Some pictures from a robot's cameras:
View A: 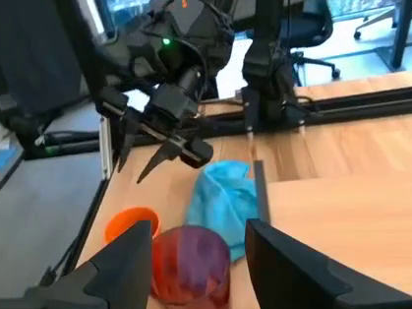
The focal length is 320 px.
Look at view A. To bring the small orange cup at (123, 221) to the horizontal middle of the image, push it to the right.
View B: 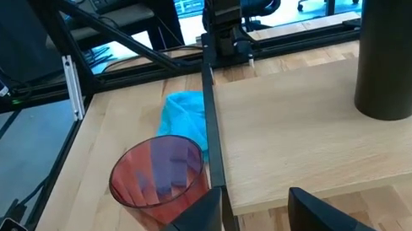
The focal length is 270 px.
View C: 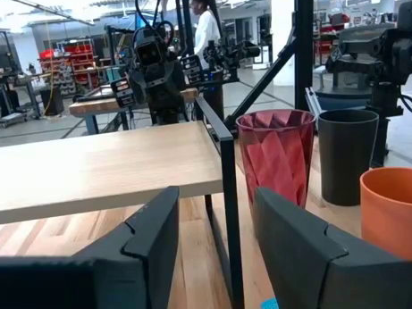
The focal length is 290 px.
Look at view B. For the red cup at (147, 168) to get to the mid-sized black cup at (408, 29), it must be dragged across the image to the right.
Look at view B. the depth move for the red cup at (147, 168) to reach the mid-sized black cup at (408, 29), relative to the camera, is closer
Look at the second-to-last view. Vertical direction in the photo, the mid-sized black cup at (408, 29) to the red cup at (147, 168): down.
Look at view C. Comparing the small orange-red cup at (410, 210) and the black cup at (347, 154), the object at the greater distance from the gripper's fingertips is the black cup.
